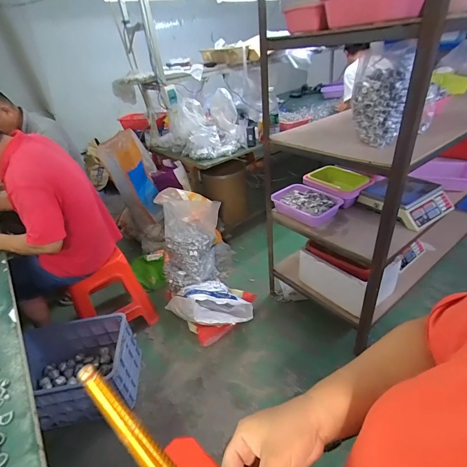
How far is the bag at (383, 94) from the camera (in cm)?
94.3
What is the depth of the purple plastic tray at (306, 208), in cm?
137.5
